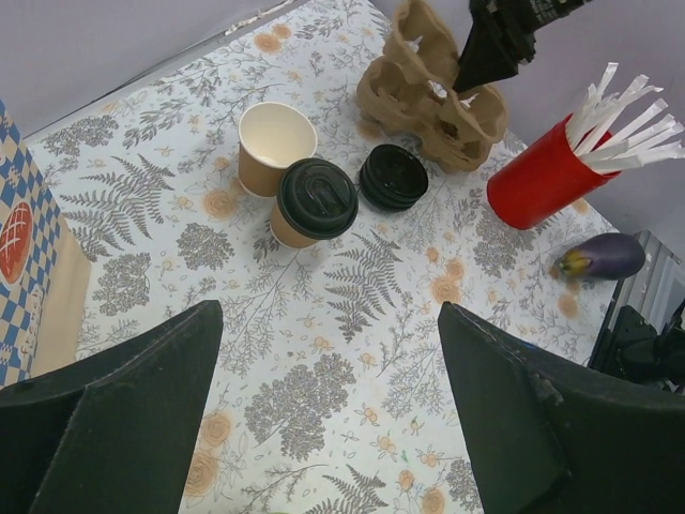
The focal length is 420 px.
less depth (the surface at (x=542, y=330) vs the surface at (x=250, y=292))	The surface at (x=250, y=292)
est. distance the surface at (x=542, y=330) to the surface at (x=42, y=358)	596 millimeters
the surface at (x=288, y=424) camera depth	434 millimeters
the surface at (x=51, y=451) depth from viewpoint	61 millimeters
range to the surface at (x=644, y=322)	677 millimeters
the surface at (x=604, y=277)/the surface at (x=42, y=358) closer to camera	The surface at (x=42, y=358)
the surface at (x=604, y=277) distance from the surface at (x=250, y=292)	537 millimeters
